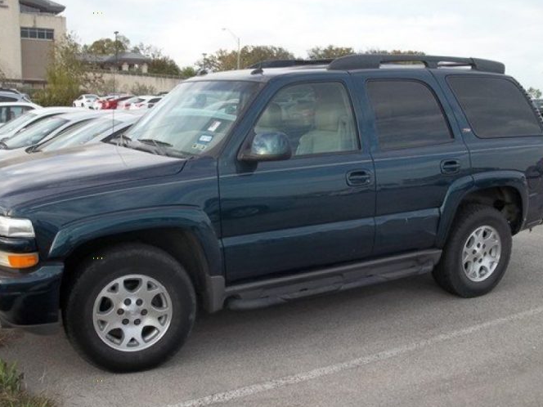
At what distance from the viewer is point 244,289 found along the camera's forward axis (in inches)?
175

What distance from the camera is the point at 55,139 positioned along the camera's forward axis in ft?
27.7

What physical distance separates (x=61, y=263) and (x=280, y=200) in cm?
151

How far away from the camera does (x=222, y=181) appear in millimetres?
4287

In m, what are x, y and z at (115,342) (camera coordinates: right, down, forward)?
(-1.00, 0.89, 4.11)

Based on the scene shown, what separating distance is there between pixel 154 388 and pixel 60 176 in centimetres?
146

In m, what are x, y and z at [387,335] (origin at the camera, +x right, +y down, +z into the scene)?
(0.89, 1.02, 4.99)

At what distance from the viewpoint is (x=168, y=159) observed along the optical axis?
14.3 ft

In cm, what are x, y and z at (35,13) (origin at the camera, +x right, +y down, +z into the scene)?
(-2903, -2339, 7947)

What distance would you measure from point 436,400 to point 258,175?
6.01 feet

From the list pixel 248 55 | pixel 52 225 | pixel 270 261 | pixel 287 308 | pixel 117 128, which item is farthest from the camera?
pixel 248 55

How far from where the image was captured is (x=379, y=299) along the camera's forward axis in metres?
5.82

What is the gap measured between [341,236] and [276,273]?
0.57 metres

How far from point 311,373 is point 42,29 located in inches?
3235

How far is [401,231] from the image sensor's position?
16.8 feet

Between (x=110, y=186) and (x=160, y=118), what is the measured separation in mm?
1348

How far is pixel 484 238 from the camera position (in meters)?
5.79

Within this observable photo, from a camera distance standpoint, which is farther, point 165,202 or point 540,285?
point 540,285

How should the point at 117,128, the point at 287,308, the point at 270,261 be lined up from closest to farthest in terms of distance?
1. the point at 270,261
2. the point at 287,308
3. the point at 117,128

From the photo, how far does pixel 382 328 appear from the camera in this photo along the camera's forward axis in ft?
16.8

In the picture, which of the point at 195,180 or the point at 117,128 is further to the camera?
the point at 117,128

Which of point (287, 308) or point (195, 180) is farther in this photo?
point (287, 308)

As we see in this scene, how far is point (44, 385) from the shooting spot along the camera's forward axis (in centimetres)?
403
